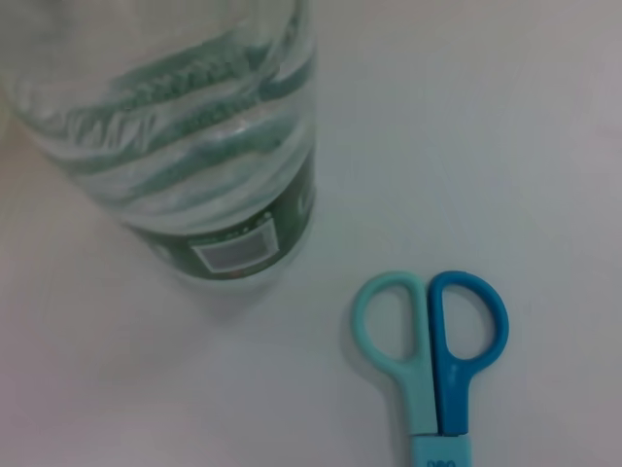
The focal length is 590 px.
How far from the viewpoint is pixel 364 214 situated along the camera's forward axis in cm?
22.2

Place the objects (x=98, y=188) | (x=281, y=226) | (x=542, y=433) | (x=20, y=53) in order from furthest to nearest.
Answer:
1. (x=542, y=433)
2. (x=281, y=226)
3. (x=98, y=188)
4. (x=20, y=53)

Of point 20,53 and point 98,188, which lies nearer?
point 20,53

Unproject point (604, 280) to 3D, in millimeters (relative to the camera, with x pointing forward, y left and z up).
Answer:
(213, -107, -16)

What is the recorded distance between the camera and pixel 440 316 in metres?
0.207

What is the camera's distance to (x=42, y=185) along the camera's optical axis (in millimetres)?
228

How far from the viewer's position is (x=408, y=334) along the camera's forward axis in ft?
0.688

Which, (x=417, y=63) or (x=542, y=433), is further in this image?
(x=417, y=63)

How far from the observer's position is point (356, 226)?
221 mm

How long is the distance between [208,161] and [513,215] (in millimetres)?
144

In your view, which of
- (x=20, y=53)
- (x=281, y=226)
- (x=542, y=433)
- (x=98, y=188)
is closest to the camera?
(x=20, y=53)

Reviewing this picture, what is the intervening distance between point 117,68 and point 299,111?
0.038 m

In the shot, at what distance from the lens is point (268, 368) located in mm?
208

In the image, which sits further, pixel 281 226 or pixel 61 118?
pixel 281 226

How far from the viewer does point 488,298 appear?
0.209 m

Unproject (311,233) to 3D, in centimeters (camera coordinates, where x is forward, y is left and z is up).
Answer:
(22.0, -0.3, 0.1)

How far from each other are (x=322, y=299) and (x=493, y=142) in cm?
8.9

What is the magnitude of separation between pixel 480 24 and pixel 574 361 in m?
0.135

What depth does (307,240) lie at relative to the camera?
21.9cm

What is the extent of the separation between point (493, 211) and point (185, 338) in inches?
4.79

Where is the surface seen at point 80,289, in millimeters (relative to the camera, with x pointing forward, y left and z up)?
(217, 82, -19)

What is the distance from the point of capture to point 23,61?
0.317 feet

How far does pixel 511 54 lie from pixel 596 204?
0.068 metres
